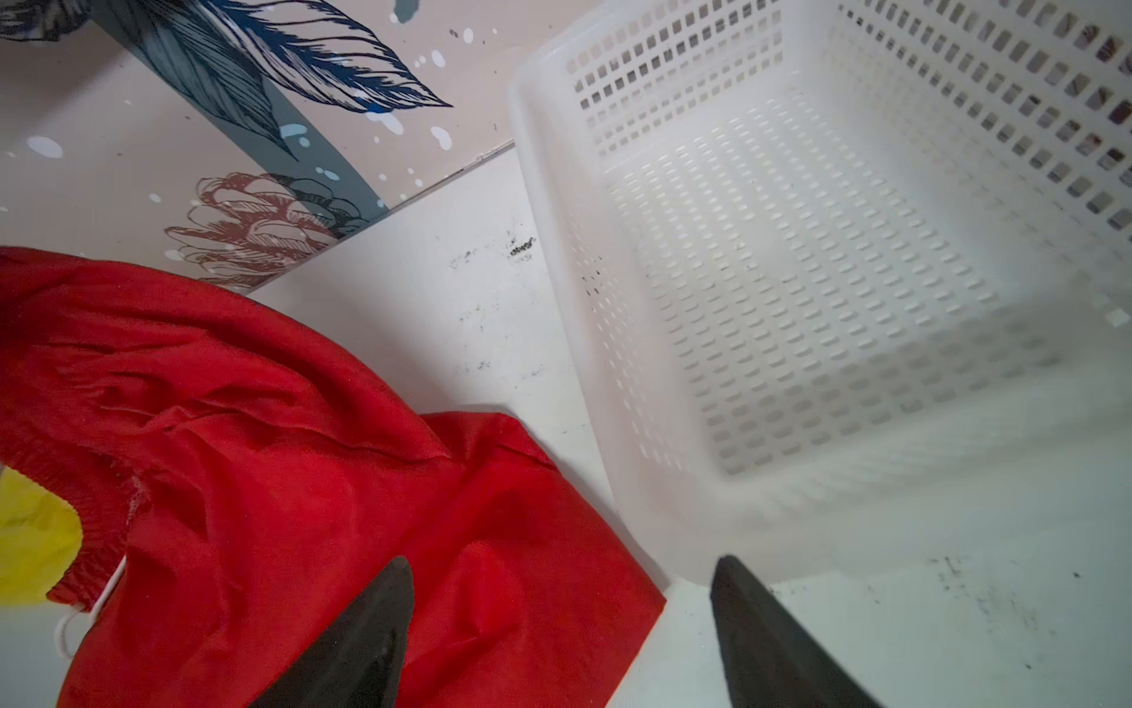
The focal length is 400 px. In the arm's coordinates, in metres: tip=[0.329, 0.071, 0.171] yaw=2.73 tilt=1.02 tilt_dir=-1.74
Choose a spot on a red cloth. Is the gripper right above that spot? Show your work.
Red cloth: pixel (233, 453)
Where the gripper would land: (662, 580)
Error right in the image ≈ -0.262 m
Error up in the image ≈ 0.071 m
Image right, in the arm's axes = (cos(yaw), sin(yaw)) = (cos(2.73), sin(2.73)) = (-0.916, 0.400)
Image up, in the arm's axes = (-sin(yaw), cos(yaw)) = (-0.400, -0.916)
Move = error right * image right + error up * image up = -0.262 * (-0.916, 0.400) + 0.071 * (-0.400, -0.916) = (0.212, -0.170) m
Target = tip + move = (0.329, 0.071) + (0.212, -0.170) = (0.541, -0.099) m
Length of the move = sqrt(0.212^2 + (-0.170)^2) = 0.272 m
Lined up (within 0.02 m)? 0.272 >= 0.02, so no
